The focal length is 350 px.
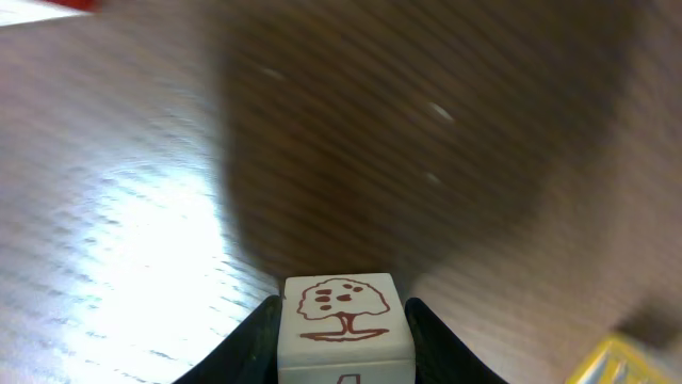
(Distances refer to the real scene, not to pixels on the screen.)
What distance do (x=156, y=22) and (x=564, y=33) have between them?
0.096 m

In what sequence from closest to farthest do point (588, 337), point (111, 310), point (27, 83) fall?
point (27, 83) < point (111, 310) < point (588, 337)

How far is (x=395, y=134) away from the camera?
8.9 centimetres

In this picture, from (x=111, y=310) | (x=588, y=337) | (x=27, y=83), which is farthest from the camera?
(x=588, y=337)

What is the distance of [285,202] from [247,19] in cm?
4.4

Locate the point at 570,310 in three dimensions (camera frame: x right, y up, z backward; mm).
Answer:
(79, -41, -119)

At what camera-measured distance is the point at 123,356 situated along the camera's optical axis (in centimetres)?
10.0

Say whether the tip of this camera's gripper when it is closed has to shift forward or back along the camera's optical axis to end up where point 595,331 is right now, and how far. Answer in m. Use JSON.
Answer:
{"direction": "forward", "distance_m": 0.029}

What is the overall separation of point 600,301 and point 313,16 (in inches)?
5.14

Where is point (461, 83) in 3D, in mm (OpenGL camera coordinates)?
(30, 27, -87)

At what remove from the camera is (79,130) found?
0.256 ft

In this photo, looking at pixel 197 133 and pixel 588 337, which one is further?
pixel 588 337

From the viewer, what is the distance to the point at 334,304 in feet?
0.285

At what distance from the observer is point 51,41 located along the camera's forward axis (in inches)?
2.82

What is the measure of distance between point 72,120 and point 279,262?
6.0 cm

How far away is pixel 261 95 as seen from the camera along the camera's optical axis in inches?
3.19

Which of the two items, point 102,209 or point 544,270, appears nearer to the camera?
point 102,209

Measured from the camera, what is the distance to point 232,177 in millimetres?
87

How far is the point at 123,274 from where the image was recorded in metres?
0.092

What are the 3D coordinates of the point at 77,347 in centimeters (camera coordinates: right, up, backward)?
(-7.6, -4.4, -9.7)

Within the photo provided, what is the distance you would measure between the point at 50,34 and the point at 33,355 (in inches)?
3.40

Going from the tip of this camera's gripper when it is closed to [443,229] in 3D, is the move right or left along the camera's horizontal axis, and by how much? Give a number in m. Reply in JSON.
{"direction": "right", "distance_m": 0.030}

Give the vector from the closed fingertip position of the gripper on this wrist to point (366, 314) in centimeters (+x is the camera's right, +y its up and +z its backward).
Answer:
(0.6, 0.4, 1.2)

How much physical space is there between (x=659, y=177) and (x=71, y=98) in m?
0.160

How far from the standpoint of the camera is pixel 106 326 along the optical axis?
96 millimetres

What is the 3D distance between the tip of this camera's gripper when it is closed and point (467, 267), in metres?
0.042

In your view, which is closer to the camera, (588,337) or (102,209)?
(102,209)
